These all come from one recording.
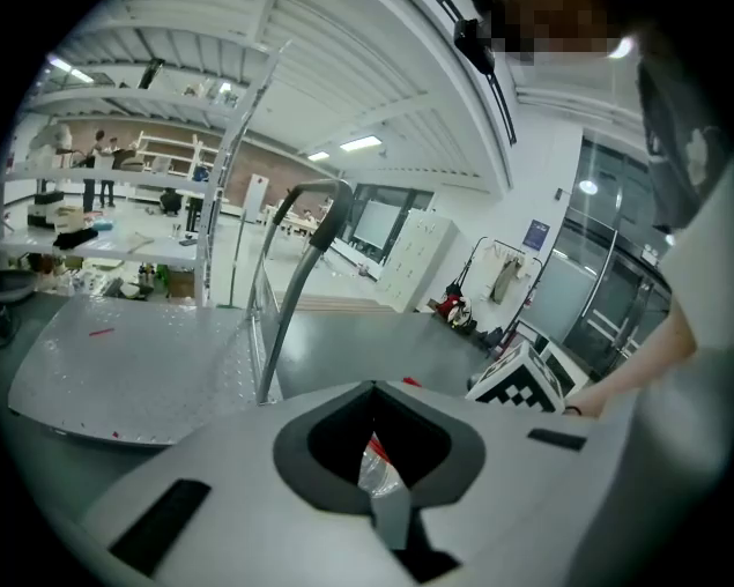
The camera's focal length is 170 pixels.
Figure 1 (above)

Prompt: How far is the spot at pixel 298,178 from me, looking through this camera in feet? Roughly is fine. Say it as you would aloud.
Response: Fifteen feet.

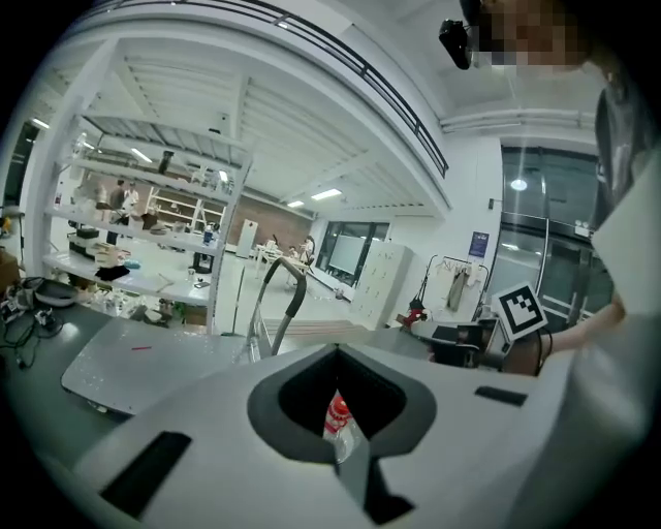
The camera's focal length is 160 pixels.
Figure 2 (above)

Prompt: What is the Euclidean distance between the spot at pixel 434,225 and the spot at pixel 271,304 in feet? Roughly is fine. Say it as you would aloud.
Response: Twelve feet.

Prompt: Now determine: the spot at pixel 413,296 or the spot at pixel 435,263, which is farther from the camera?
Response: The spot at pixel 413,296.

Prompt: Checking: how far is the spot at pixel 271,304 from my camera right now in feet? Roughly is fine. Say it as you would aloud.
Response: Nine feet.

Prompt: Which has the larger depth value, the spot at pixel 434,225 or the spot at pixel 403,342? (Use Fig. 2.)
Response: The spot at pixel 434,225.

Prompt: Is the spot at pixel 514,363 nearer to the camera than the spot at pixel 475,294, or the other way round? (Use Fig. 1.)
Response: The spot at pixel 514,363.

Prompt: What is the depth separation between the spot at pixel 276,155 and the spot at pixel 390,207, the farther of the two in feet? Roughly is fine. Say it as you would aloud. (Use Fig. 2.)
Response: Three feet.

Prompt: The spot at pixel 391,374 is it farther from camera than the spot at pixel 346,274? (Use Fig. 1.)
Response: No.

